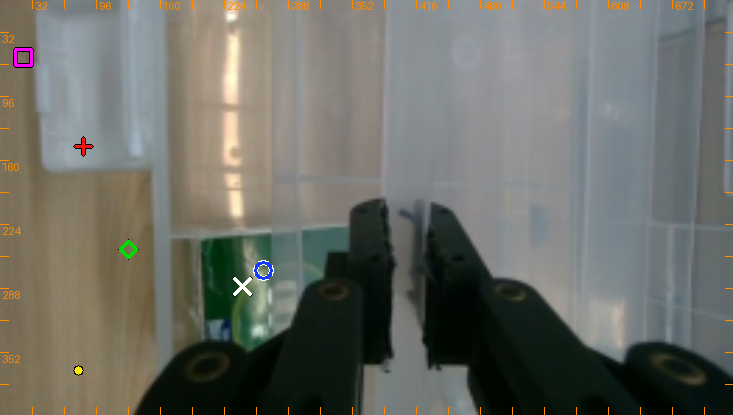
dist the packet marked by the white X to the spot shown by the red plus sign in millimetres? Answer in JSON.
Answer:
{"estimate_mm": 85}
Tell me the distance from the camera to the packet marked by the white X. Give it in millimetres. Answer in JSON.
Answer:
{"estimate_mm": 170}
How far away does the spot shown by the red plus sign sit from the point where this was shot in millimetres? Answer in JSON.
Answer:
{"estimate_mm": 148}
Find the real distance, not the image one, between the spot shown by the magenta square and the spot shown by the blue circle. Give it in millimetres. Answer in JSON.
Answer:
{"estimate_mm": 161}
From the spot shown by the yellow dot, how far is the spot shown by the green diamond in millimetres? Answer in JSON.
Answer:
{"estimate_mm": 68}
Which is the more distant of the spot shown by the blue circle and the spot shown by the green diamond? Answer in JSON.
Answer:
{"estimate": "spot shown by the green diamond"}
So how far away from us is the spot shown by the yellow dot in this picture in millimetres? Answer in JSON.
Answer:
{"estimate_mm": 200}
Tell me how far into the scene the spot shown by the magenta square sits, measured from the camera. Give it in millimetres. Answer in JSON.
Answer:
{"estimate_mm": 185}
